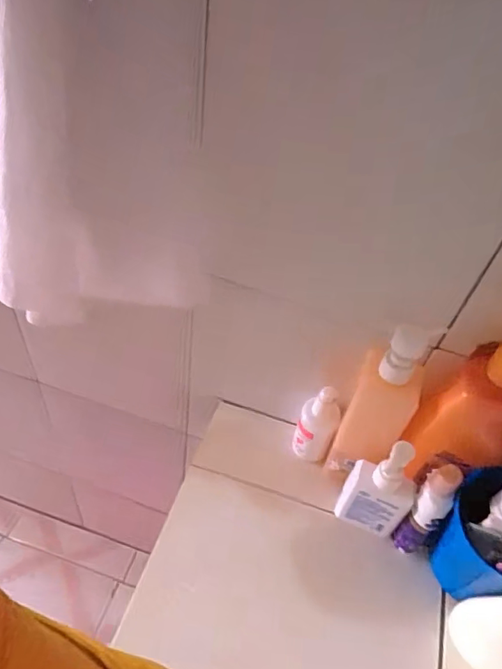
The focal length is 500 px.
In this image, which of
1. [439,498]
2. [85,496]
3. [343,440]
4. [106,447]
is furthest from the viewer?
[85,496]

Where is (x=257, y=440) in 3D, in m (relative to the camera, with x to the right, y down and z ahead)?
(0.008, 0.133, 0.629)

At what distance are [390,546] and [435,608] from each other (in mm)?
72

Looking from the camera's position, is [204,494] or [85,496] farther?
[85,496]

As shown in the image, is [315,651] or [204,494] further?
[204,494]

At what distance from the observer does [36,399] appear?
81.6cm

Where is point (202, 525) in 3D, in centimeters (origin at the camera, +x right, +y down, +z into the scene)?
(-5.3, 21.0, 55.4)

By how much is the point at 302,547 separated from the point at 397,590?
0.103 metres

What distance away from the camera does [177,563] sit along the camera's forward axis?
0.526 meters

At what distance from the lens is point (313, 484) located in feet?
1.928

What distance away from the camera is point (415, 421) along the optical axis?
19.10 inches

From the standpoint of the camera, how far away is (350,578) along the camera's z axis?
514 mm

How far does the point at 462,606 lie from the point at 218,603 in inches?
9.42

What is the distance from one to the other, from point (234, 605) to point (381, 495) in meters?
0.185

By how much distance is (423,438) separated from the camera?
48.5 cm

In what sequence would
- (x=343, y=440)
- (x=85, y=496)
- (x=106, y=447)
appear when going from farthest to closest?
(x=85, y=496) > (x=106, y=447) > (x=343, y=440)

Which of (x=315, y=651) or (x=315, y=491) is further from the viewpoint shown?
(x=315, y=491)

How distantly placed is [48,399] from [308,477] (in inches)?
17.72

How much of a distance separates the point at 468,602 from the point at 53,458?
0.722 m

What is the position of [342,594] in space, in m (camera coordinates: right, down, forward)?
(0.092, 0.262, 0.506)

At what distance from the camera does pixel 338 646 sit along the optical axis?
18.95 inches

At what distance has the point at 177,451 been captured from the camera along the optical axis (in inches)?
32.45

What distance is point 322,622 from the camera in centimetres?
49.6
